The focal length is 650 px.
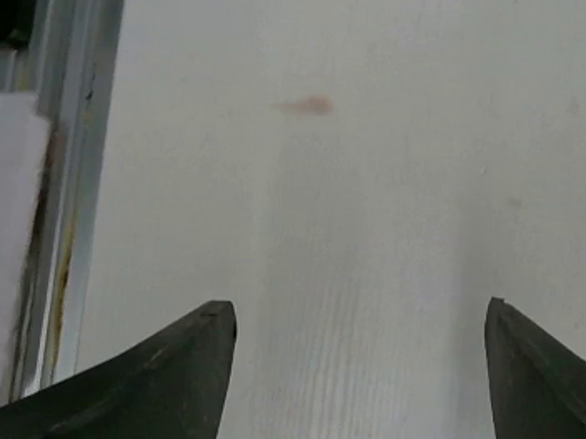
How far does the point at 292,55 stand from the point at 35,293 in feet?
0.577

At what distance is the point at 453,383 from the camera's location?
26.9 cm

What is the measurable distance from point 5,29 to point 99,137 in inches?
3.29

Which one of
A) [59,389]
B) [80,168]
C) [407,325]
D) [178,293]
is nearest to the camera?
[59,389]

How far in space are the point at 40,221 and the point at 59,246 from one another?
0.059 feet

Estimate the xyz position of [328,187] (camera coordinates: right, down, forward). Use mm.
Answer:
(17, -15, 304)

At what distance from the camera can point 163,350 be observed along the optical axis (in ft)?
0.372

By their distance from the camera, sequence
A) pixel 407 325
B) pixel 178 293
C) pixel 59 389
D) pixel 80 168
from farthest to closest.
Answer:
pixel 80 168 > pixel 178 293 > pixel 407 325 > pixel 59 389

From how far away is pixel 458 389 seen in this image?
0.268m

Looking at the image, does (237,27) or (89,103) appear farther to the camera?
(89,103)

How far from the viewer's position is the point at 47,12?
0.374 metres

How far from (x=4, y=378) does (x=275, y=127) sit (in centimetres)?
18.3

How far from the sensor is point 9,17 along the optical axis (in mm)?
375

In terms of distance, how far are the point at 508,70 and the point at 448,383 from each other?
142 mm

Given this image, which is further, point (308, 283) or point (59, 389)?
point (308, 283)

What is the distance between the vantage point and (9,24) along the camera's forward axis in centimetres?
37.4

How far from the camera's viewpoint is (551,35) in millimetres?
283

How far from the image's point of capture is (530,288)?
0.266 m

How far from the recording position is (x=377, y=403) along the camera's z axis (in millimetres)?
278

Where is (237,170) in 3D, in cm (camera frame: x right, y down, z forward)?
(-2.6, -2.3, 32.1)

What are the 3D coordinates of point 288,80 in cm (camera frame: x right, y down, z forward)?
(-0.1, -6.7, 32.1)

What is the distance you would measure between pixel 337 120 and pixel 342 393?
0.125 metres

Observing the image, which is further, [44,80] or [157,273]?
[44,80]
